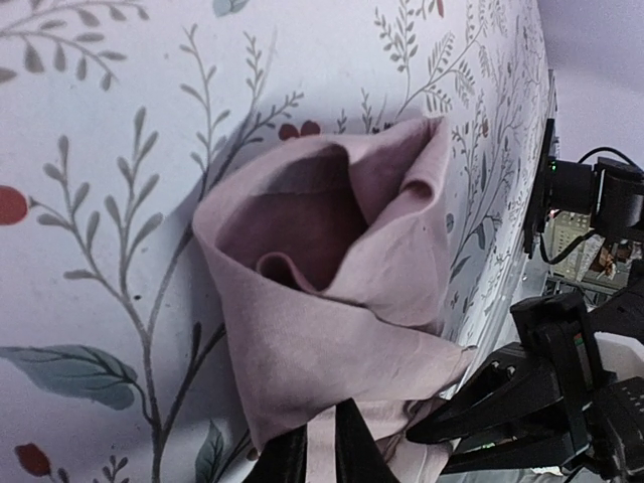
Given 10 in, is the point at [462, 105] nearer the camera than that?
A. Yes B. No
A

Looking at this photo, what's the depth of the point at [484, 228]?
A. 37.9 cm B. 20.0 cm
B

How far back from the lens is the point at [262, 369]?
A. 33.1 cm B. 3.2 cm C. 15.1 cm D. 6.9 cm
D

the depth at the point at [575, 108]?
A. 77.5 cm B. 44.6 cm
B

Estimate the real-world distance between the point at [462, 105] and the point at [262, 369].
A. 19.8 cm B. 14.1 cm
B

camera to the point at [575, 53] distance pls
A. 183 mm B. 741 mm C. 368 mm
C

